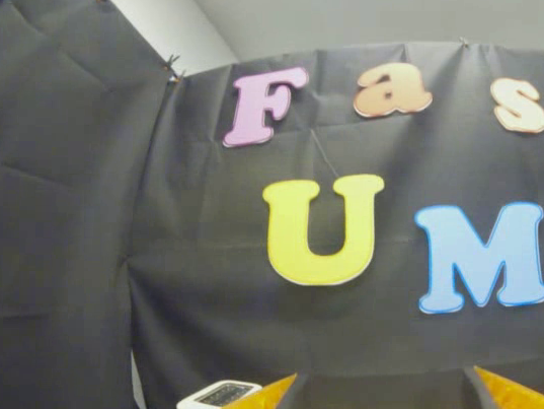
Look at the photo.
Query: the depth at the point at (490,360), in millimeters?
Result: 612
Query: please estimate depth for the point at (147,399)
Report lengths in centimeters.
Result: 94.2
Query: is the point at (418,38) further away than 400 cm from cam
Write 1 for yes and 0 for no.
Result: 0
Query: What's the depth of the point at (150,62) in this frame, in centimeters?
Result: 136.1
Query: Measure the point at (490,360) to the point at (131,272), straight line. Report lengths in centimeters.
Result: 118.6
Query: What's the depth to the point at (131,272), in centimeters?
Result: 107.2
